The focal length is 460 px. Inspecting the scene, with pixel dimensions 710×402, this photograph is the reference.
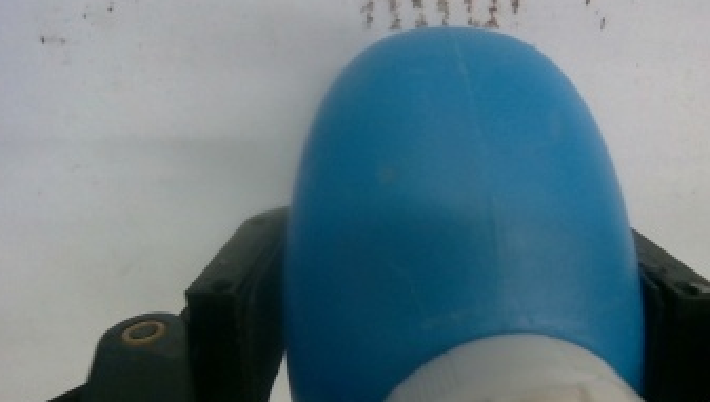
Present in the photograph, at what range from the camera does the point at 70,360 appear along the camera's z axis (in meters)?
0.241

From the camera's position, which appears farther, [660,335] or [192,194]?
[192,194]

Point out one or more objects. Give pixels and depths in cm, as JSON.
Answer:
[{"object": "blue bottle", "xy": [458, 198], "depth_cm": 7.2}, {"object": "white sheet", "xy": [95, 114], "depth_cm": 20.9}]

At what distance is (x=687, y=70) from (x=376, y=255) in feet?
0.718

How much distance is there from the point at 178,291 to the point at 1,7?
14.1 cm

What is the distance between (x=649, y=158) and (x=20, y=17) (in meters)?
0.291

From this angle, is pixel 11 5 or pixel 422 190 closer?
pixel 422 190

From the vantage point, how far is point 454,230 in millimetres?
70

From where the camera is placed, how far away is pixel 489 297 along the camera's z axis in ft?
0.216

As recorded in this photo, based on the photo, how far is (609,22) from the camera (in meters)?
0.202

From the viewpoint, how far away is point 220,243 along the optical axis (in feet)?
0.741

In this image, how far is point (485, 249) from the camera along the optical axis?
0.224 feet

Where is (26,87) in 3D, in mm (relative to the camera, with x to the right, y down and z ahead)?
(-141, -49, 205)

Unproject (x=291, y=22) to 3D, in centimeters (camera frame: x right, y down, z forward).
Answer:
(-2.7, -7.7, 20.0)

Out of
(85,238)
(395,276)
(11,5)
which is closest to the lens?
(395,276)

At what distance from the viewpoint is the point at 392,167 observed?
76mm

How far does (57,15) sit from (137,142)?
0.058 meters

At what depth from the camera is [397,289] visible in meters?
0.069
